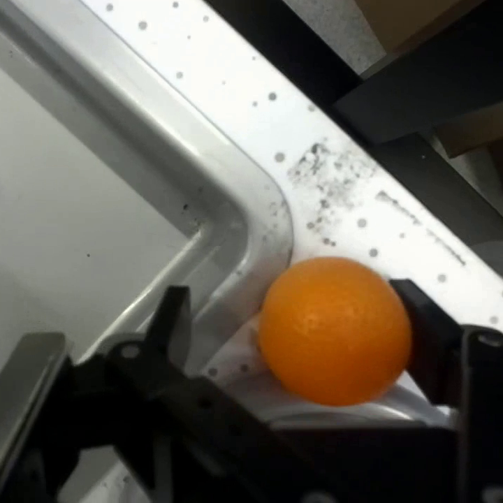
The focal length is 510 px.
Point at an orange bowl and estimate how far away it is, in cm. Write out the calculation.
Location: (334, 332)
Endpoints: (281, 275), (385, 389)
Apparent span = sqrt((385 - 281)^2 + (389 - 275)^2) = 154 px
Real span ≈ 4.3 cm
Distance = focal length * real span / apparent span = 510 * 4.3 / 154 = 14.2 cm
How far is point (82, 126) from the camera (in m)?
0.23
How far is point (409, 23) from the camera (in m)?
0.63
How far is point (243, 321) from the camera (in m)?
0.17
